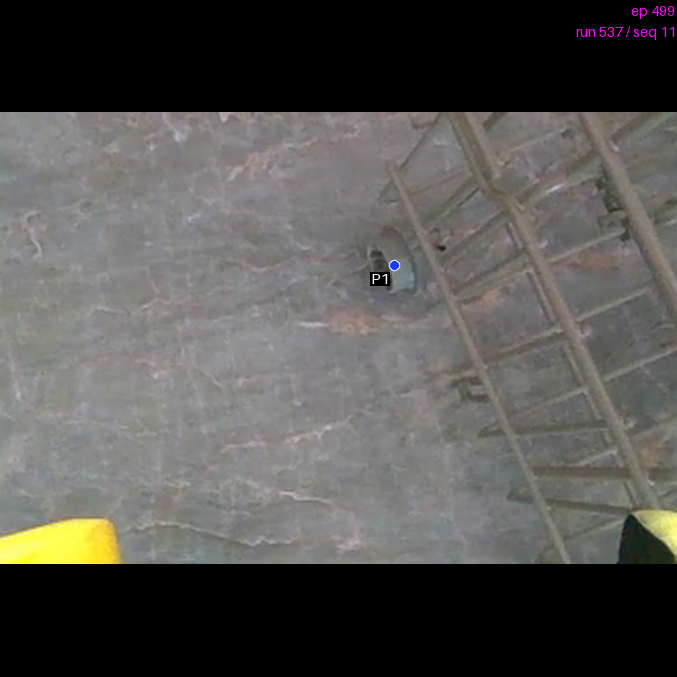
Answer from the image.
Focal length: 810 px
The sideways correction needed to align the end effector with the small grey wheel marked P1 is 0.5 in right.
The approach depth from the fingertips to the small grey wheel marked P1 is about 10.3 in.
